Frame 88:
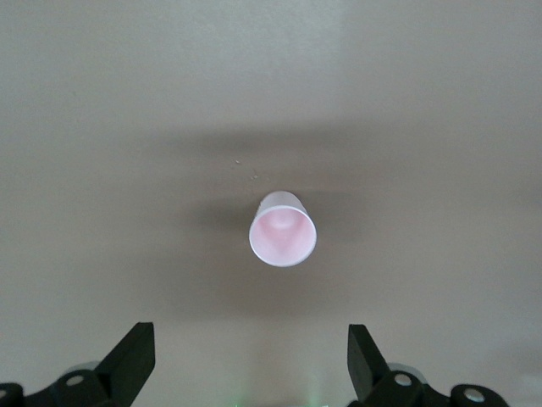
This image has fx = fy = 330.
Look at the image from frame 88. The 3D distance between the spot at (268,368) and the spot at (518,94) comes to 54.2 centimetres.
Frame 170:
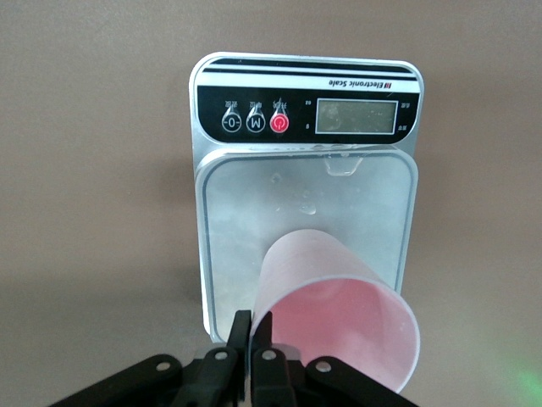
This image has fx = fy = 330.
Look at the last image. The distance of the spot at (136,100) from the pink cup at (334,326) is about 18.3 centimetres.
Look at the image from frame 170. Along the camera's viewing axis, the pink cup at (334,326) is 19.6 centimetres out.
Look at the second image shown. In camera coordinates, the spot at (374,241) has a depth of 22.6 centimetres.
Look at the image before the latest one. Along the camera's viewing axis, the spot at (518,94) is 39.6 centimetres out.
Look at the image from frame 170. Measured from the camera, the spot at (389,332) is 16.2 centimetres away.
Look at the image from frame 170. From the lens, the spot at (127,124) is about 20.6 centimetres away.
